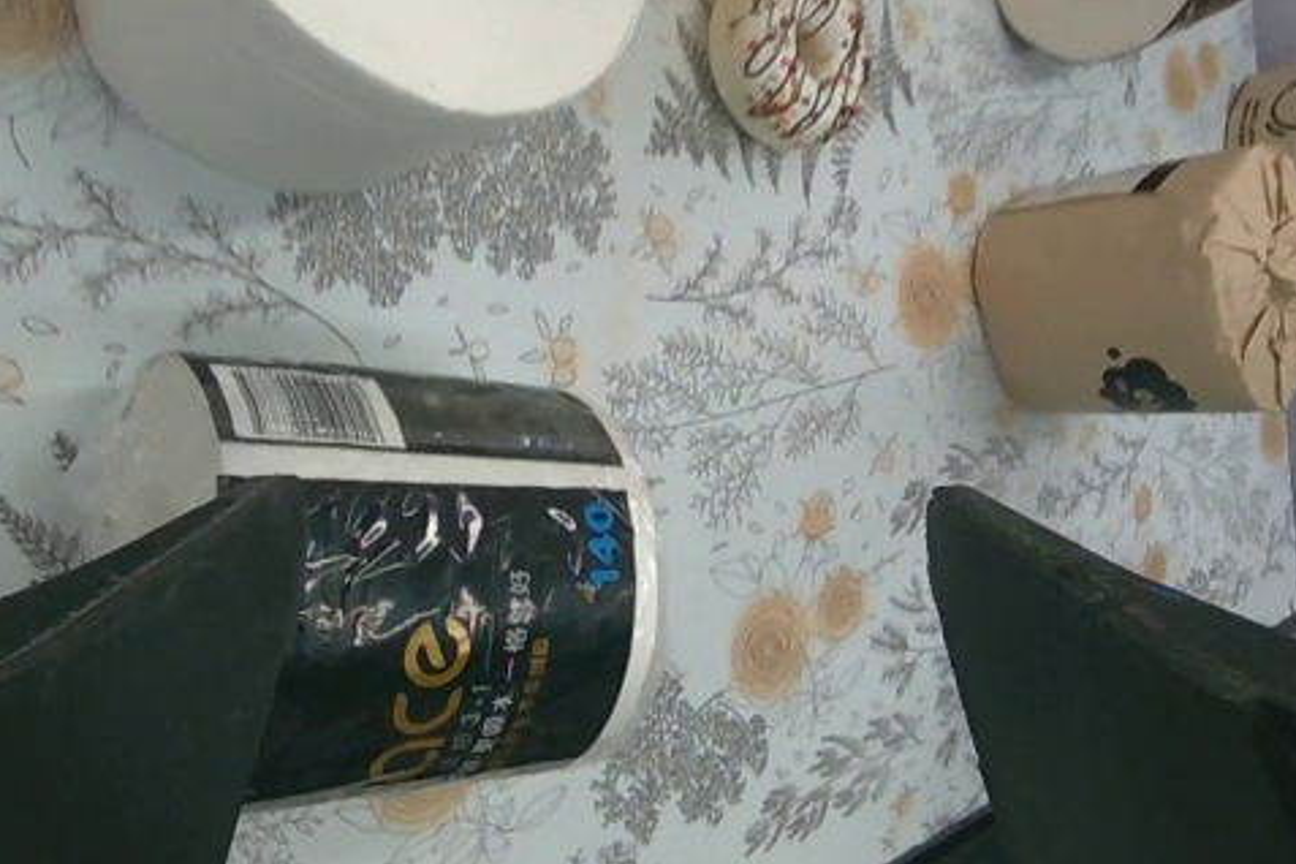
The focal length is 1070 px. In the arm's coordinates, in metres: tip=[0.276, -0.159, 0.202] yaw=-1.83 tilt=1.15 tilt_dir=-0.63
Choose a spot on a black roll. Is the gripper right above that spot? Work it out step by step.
Black roll: at (414, 612)
Spot straight below the gripper: (370, 509)
Offset right in the image ≈ 0.010 m
Offset up in the image ≈ -0.020 m
Image right, in the arm's axes = (cos(yaw), sin(yaw)) = (cos(-1.83), sin(-1.83)) = (-0.256, -0.967)
Image up, in the arm's axes = (-sin(yaw), cos(yaw)) = (0.967, -0.256)
Move = offset right × image right + offset up × image up = 0.010 × (-0.256, -0.967) + (-0.020) × (0.967, -0.256) = (-0.022, -0.005) m
Target = tip + move = (0.276, -0.159) + (-0.022, -0.005) = (0.254, -0.164) m
Distance to move = √((-0.022)² + (-0.005)²) = 0.023 m
Lined up (within 0.02 m)? 0.023 ≥ 0.02, so no
